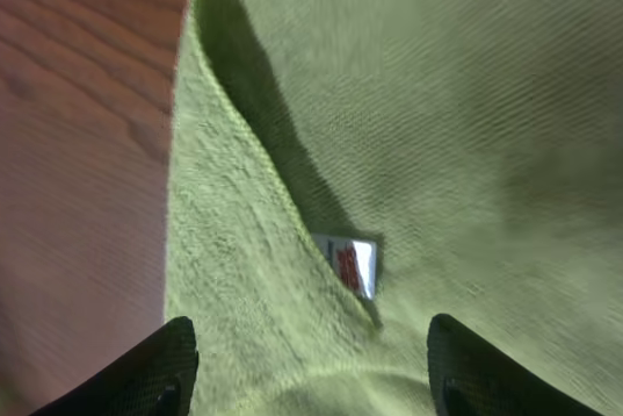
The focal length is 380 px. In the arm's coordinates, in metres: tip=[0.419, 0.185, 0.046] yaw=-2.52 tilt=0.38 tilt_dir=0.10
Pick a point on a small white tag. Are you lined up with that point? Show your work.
Small white tag: at (349, 253)
Spot straight below the gripper: (354, 266)
Offset right in the picture ≈ -0.002 m
Offset up in the picture ≈ 0.005 m
Picture right, in the arm's axes = (cos(yaw), sin(yaw)) = (cos(-2.52), sin(-2.52)) = (-0.813, -0.582)
Picture up, in the arm's axes = (-sin(yaw), cos(yaw)) = (0.582, -0.813)
Move = offset right × picture right + offset up × picture up = -0.002 × (-0.813, -0.582) + 0.005 × (0.582, -0.813) = (0.005, -0.003) m
Goal = tip + move = (0.419, 0.185) + (0.005, -0.003) = (0.424, 0.182) m
Distance to move = √(0.005² + (-0.003)²) = 0.006 m
Lined up (within 0.02 m)? 0.006 < 0.02, so yes
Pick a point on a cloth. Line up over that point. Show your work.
Cloth: at (447, 128)
Spot straight below the gripper: (354, 266)
Offset right in the picture ≈ 0.029 m
Offset up in the picture ≈ 0.053 m
Picture right, in the arm's axes = (cos(yaw), sin(yaw)) = (cos(-2.52), sin(-2.52)) = (-0.813, -0.582)
Picture up, in the arm's axes = (-sin(yaw), cos(yaw)) = (0.582, -0.813)
Move = offset right × picture right + offset up × picture up = 0.029 × (-0.813, -0.582) + 0.053 × (0.582, -0.813) = (0.007, -0.060) m
Goal = tip + move = (0.419, 0.185) + (0.007, -0.060) = (0.426, 0.125) m
Distance to move = √(0.007² + (-0.060)²) = 0.060 m
Lined up before the move (within 0.02 m)? 0.060 ≥ 0.02, so no
